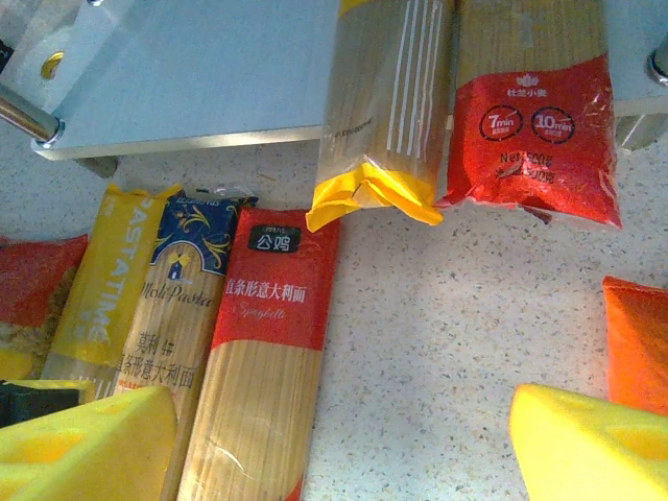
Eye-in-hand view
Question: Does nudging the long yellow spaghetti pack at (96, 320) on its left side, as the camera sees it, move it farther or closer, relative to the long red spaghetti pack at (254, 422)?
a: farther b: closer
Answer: b

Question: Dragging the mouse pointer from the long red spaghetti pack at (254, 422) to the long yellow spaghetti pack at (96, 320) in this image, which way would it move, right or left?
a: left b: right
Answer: a

